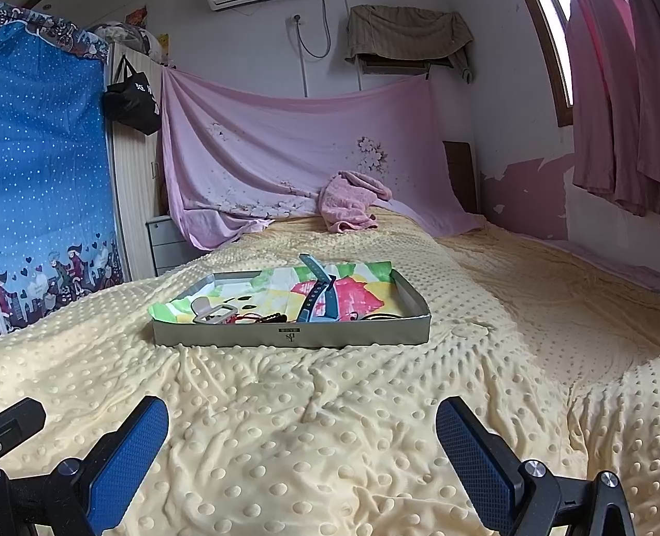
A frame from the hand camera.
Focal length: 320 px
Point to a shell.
Not in frame.

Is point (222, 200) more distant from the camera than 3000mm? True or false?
False.

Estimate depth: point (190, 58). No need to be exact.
1713mm.

